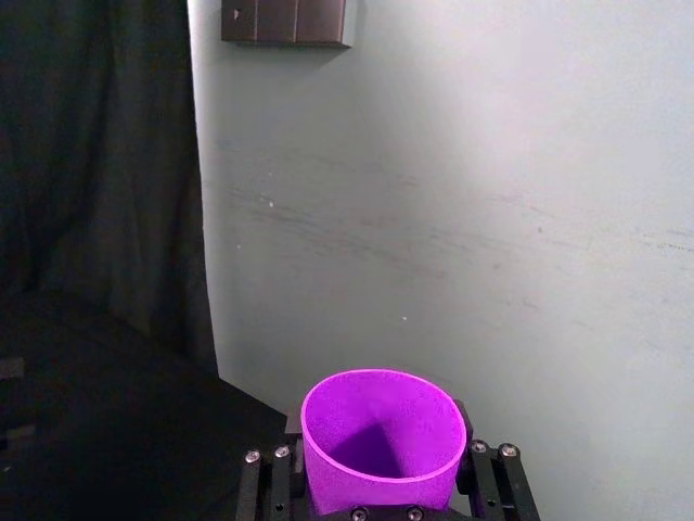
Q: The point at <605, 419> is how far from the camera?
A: I'd say 0.626 metres.
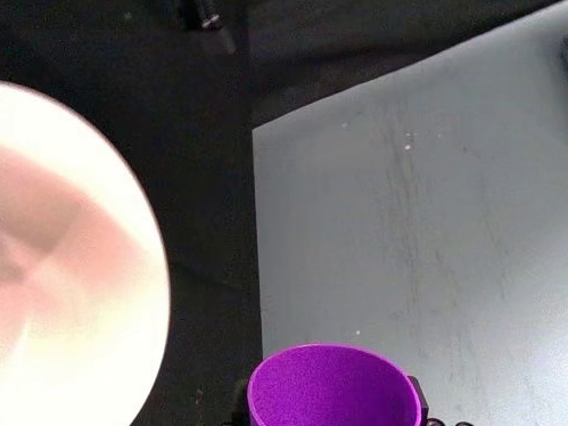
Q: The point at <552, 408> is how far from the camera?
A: I'd say 0.601 metres.
